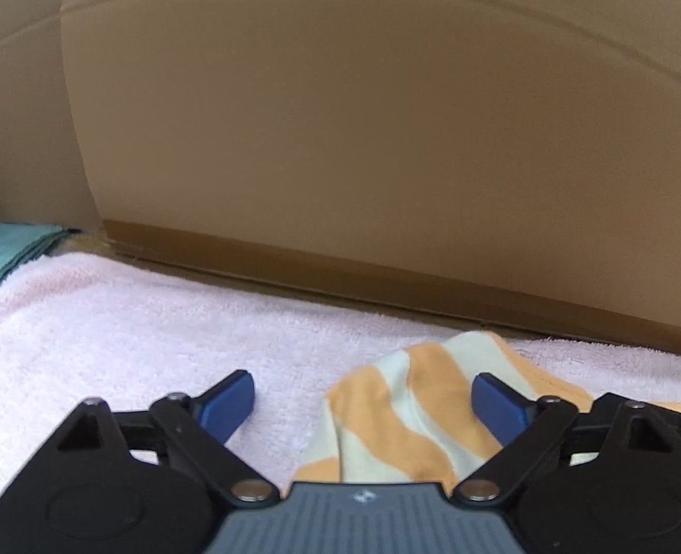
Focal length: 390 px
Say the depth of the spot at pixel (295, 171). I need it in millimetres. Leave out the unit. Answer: 182
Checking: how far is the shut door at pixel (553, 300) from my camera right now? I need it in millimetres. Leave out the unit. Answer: can't see any shut door
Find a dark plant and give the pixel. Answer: dark plant not visible
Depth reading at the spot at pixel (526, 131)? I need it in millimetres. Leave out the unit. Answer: 146
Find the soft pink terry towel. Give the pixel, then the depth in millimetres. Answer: (122, 331), 185 millimetres
